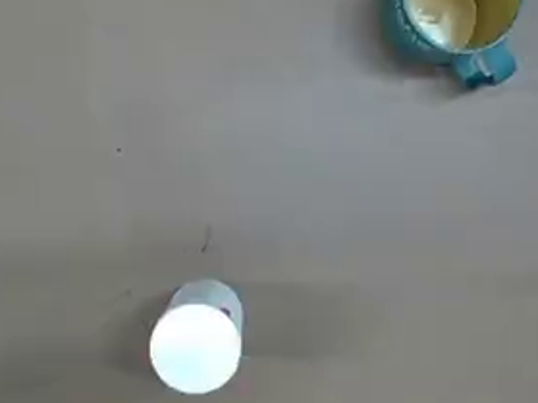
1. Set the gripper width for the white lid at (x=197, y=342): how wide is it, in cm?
5.6 centimeters
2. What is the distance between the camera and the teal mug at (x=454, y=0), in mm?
563 millimeters
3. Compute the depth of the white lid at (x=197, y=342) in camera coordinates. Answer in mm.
472 millimeters
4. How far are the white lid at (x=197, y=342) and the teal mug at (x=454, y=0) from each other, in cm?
31.7 centimeters
